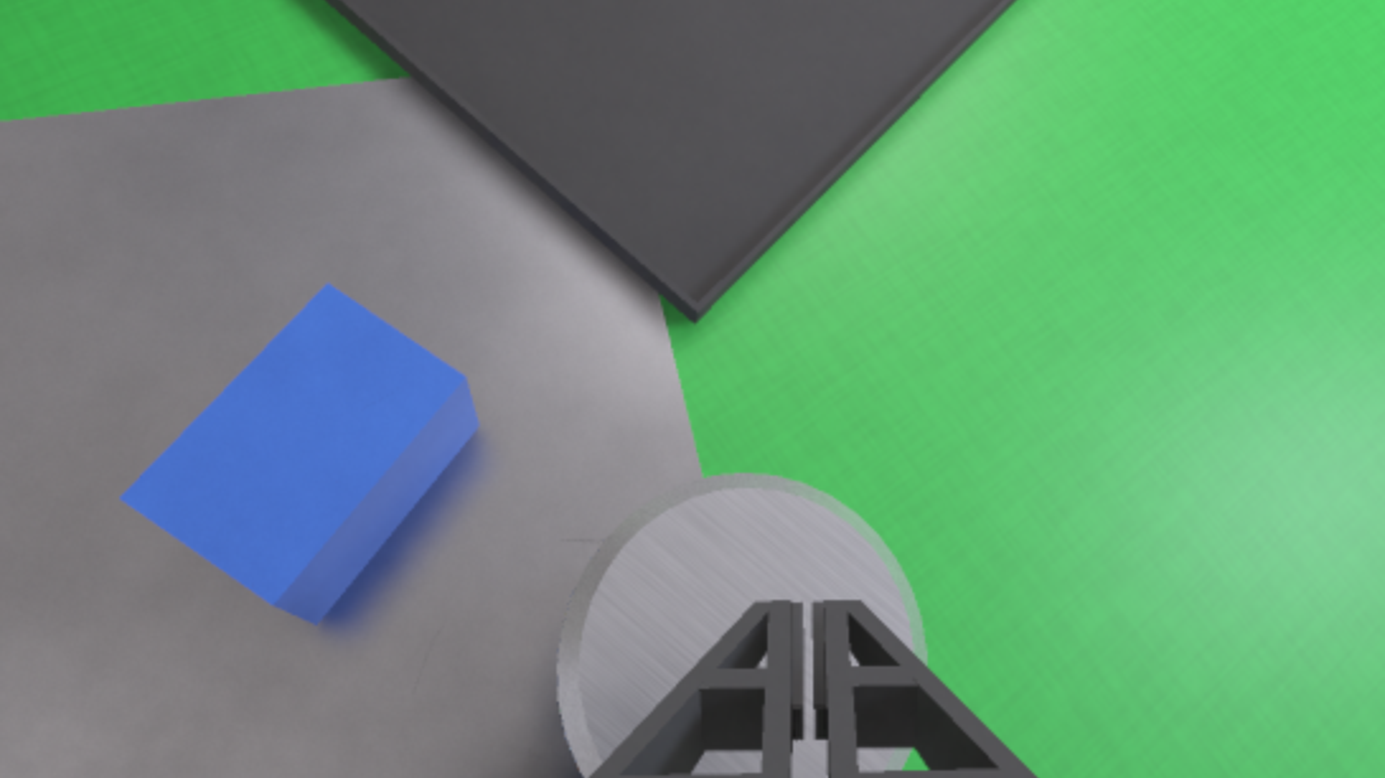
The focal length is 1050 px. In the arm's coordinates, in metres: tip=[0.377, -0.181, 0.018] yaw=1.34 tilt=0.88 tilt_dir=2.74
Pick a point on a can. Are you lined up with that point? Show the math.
Can: at (697, 593)
Spot straight below the gripper: (716, 662)
Error right in the picture ≈ -0.004 m
Error up in the picture ≈ 0.012 m
Picture right, in the arm's axes = (cos(yaw), sin(yaw)) = (cos(1.34), sin(1.34)) = (0.229, 0.973)
Picture up, in the arm's axes = (-sin(yaw), cos(yaw)) = (-0.973, 0.229)
Move = error right × picture right + error up × picture up = -0.004 × (0.229, 0.973) + 0.012 × (-0.973, 0.229) = (-0.013, -0.001) m
Goal = tip + move = (0.377, -0.181) + (-0.013, -0.001) = (0.364, -0.182) m
Length of the move = √((-0.013)² + (-0.001)²) = 0.013 m
Lined up (within 0.02 m)? 0.013 < 0.02, so yes
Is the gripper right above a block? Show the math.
Block: at (311, 456)
Spot straight below the gripper: (716, 662)
Error right in the picture ≈ -0.093 m
Error up in the picture ≈ 0.051 m
Picture right, in the arm's axes = (cos(yaw), sin(yaw)) = (cos(1.34), sin(1.34)) = (0.229, 0.973)
Picture up, in the arm's axes = (-sin(yaw), cos(yaw)) = (-0.973, 0.229)
Move = error right × picture right + error up × picture up = -0.093 × (0.229, 0.973) + 0.051 × (-0.973, 0.229) = (-0.071, -0.079) m
Goal = tip + move = (0.377, -0.181) + (-0.071, -0.079) = (0.306, -0.260) m
Length of the move = √((-0.071)² + (-0.079)²) = 0.106 m
Lined up (within 0.02 m)? 0.106 ≥ 0.02, so no
